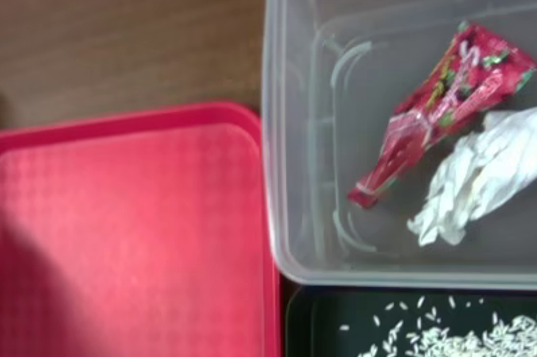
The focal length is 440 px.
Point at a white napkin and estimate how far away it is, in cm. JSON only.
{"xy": [501, 156], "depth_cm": 24.8}
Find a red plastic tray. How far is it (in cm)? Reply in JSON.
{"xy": [120, 276], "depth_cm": 35.8}
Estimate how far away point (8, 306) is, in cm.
39.2
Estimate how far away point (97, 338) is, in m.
0.362
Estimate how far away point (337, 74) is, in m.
0.312
